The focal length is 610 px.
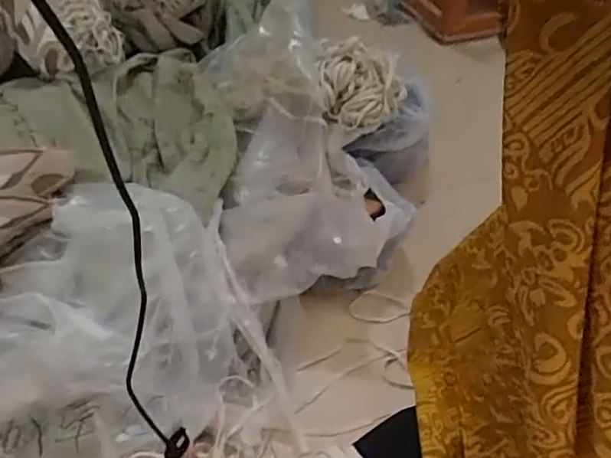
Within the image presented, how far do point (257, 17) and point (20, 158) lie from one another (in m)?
0.66

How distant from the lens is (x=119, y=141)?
978 millimetres

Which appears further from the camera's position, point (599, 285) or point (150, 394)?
point (150, 394)

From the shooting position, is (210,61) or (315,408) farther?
(210,61)

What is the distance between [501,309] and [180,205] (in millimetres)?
580

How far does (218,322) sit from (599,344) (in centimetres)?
60.3

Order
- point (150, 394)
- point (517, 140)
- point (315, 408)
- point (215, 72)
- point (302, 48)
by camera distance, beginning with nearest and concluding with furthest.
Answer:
point (517, 140), point (150, 394), point (315, 408), point (302, 48), point (215, 72)

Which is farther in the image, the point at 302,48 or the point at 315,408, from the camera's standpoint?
the point at 302,48

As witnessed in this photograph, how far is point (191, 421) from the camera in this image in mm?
748

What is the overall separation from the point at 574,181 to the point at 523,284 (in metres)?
0.05

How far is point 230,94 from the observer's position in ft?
3.43

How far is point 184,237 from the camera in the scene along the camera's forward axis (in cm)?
78.8

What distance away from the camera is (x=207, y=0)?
4.167 feet

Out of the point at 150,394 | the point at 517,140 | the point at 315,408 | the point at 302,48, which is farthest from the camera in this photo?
the point at 302,48

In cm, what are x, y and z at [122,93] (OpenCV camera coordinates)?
(-30.1, -22.3, 100.3)

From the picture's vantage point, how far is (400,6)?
1.62m

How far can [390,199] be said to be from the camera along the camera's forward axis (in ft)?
3.04

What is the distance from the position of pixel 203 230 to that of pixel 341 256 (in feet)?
0.62

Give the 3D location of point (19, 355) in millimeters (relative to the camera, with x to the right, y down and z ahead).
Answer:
(-336, 149, 713)

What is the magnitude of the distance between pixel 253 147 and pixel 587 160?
78.7 centimetres

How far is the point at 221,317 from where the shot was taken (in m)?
0.79

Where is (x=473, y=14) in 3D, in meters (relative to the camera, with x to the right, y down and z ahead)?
(0.428, -0.546, 1.547)

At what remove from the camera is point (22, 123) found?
0.94 meters
